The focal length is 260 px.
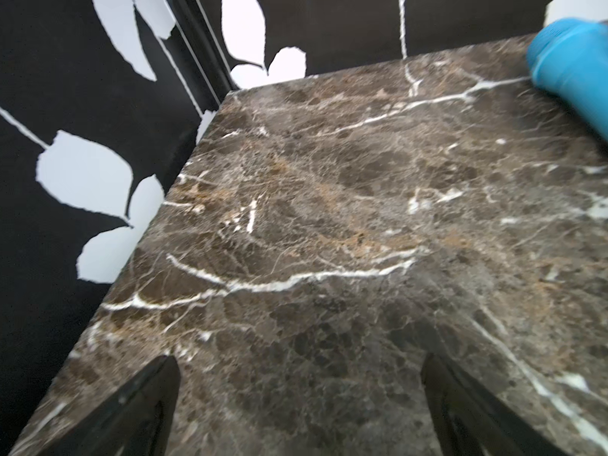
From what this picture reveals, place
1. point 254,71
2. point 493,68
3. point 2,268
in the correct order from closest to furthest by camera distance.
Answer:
point 2,268
point 493,68
point 254,71

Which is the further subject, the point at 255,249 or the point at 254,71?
the point at 254,71

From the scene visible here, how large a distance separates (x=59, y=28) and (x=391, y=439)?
42.1cm

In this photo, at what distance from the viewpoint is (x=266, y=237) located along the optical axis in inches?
9.30

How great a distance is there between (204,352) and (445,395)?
0.165 meters

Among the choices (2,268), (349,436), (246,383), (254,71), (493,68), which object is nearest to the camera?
(349,436)

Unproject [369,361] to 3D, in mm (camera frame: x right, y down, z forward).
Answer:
(40, 77, 160)

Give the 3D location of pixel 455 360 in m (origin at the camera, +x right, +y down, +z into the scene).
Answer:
(0.086, 0.071, 0.149)

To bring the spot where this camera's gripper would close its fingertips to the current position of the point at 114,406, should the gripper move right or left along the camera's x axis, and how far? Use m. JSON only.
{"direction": "left", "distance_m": 0.050}

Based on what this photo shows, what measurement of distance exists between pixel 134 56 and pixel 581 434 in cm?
48.8

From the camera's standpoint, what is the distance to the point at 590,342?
138 millimetres

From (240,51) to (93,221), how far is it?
1.063ft

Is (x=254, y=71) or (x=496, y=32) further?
(x=254, y=71)

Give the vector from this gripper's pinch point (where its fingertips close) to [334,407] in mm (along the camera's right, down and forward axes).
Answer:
(19, 50, 56)

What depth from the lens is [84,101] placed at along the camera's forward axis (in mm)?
263

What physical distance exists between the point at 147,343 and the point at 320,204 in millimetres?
183

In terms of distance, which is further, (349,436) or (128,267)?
(128,267)

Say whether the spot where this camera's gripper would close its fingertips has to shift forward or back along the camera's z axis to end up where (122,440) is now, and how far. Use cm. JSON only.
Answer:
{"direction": "back", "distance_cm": 2.8}

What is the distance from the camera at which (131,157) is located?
0.309 meters

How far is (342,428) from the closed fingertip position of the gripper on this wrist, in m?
0.079

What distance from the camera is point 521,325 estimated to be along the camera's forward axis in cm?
15.0

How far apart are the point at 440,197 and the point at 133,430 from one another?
224mm

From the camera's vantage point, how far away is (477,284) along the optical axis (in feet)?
0.549

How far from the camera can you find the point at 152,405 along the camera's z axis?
0.082 meters

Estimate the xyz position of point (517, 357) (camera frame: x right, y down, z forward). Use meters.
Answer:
(0.116, 0.066, 0.143)

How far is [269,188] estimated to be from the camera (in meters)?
0.273

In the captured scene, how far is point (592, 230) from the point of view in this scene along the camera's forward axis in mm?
166
